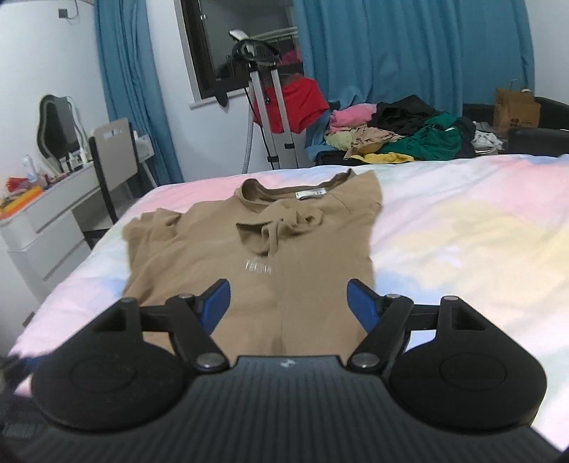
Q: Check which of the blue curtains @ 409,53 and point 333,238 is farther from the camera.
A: The blue curtains @ 409,53
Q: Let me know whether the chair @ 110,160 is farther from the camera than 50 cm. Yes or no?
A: Yes
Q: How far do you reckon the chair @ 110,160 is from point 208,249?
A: 114.3 cm
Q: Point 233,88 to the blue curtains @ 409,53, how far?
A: 112.8 cm
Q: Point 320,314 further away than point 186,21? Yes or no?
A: No
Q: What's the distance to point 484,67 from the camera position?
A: 108.6 cm
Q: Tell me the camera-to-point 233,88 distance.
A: 155.0 cm
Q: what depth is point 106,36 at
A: 123.3 cm
